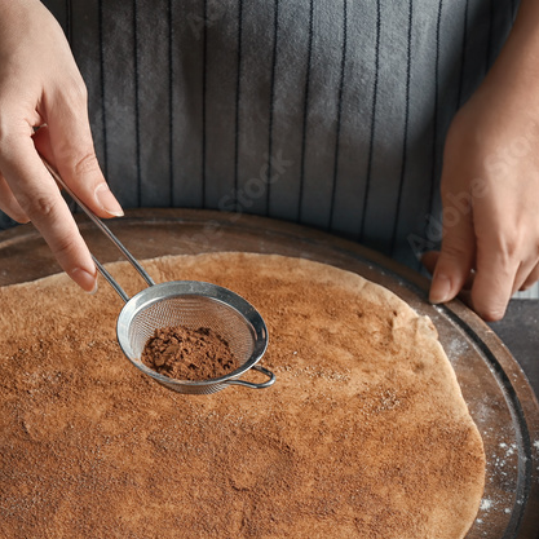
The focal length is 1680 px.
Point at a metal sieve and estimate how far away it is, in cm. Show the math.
Pixel: (185, 313)
Edges: (48, 168), (273, 383)
Size in the image = sqrt((273 - 48)^2 + (383 - 168)^2) = 311 px
Actual size: about 17.0 cm
Distance from the camera = focal length * actual size / size in the image = 1680 * 17.0 / 311 = 91.8 cm
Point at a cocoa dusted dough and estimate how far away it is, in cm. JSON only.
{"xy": [159, 475], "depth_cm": 86.0}
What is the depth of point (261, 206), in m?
1.032
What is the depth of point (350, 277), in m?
0.970
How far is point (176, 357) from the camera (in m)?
0.894
